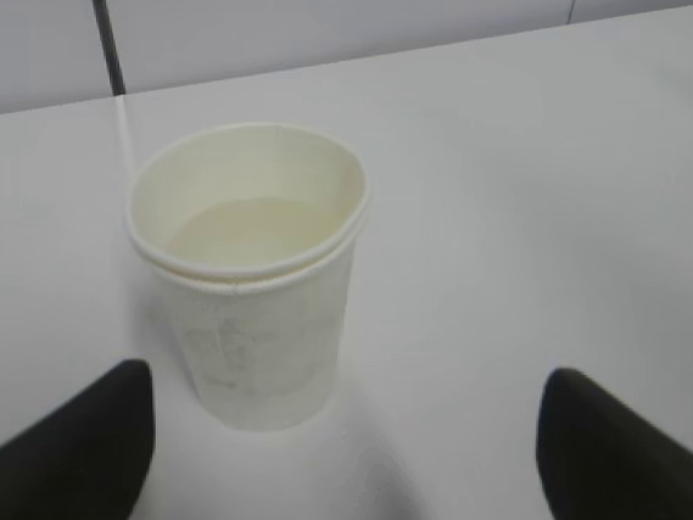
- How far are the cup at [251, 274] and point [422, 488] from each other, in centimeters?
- 9.2 centimeters
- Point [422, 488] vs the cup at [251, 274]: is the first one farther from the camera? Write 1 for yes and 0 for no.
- 1
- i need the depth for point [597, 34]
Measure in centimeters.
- 49.3 centimeters
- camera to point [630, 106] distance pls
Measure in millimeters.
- 393 millimeters
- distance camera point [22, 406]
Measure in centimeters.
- 20.3 centimeters
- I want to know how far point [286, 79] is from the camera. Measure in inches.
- 16.1 inches
